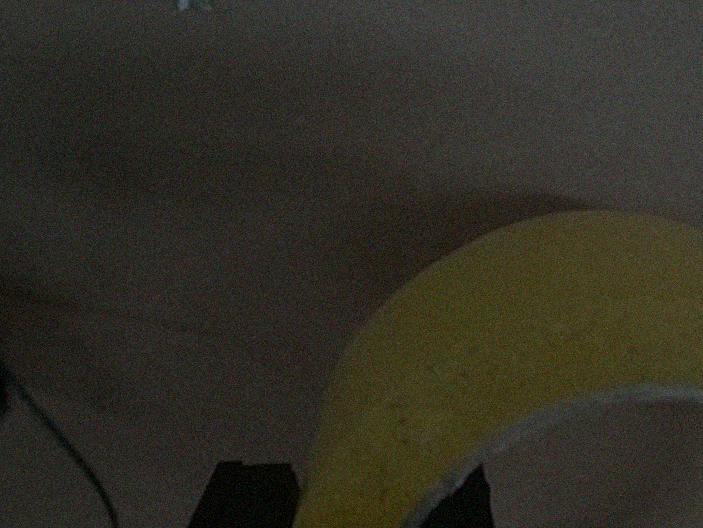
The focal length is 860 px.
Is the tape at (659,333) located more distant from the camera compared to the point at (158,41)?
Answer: No.
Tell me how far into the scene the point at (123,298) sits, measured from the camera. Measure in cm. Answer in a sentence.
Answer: The depth is 22.0 centimetres.
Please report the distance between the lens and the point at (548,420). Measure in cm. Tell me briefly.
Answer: 11.2 centimetres from the camera.
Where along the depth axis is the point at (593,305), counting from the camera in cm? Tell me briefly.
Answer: Looks like 10.8 centimetres.
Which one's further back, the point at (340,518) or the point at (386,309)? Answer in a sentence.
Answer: The point at (386,309) is the farther one.
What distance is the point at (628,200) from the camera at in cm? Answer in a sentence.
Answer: I'd estimate 20.6 centimetres.
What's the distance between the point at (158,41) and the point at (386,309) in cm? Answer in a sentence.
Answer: That's roughly 9.4 centimetres.
